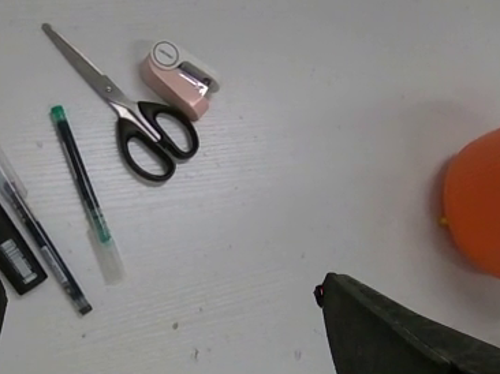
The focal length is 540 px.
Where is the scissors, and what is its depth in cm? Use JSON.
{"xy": [141, 128], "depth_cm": 42.6}
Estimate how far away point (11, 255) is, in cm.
37.1
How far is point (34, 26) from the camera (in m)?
0.42
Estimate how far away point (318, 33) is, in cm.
50.7
